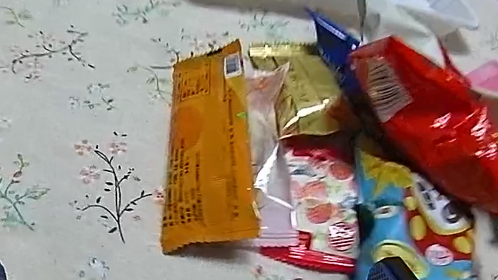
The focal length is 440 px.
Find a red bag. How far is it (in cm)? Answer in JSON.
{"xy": [432, 125], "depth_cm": 20.5}
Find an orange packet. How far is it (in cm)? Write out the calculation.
Position in the image: (207, 153)
Edge pixels: (168, 150), (250, 142)
Apparent size = sqrt((250 - 168)^2 + (150 - 142)^2) = 82 px
Physical size ≈ 4.1 cm
Depth = focal length * physical size / apparent size = 440 * 4.1 / 82 = 22.0 cm
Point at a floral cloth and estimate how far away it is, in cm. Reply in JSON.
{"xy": [29, 136], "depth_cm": 20.5}
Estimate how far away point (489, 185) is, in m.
0.190
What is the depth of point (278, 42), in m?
0.285
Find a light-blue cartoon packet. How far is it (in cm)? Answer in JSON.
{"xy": [418, 256], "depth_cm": 18.2}
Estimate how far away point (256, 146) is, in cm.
23.1
